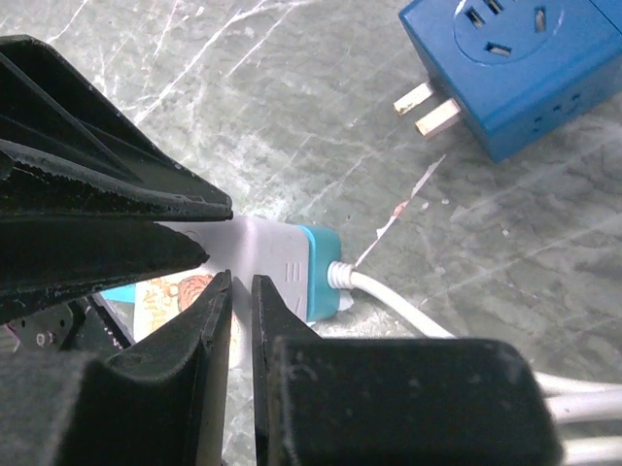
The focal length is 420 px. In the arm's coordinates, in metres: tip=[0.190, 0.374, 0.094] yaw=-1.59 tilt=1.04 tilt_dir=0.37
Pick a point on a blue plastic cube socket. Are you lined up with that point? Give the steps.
Blue plastic cube socket: at (531, 58)
Going straight down, the gripper lands at: (310, 277)
Offset right in the picture ≈ 0.088 m
Offset up in the picture ≈ 0.073 m
Picture right, in the arm's axes = (cos(yaw), sin(yaw)) = (cos(-1.59), sin(-1.59)) = (-0.019, -1.000)
Picture up, in the arm's axes = (-sin(yaw), cos(yaw)) = (1.000, -0.019)
Move = offset right · picture right + offset up · picture up = 0.088 · (-0.019, -1.000) + 0.073 · (1.000, -0.019) = (0.071, -0.089) m
New position = tip + move = (0.190, 0.374) + (0.071, -0.089) = (0.261, 0.285) m
Distance to move = √(0.071² + (-0.089)²) = 0.114 m
Lined up (within 0.02 m)? 0.114 ≥ 0.02, so no
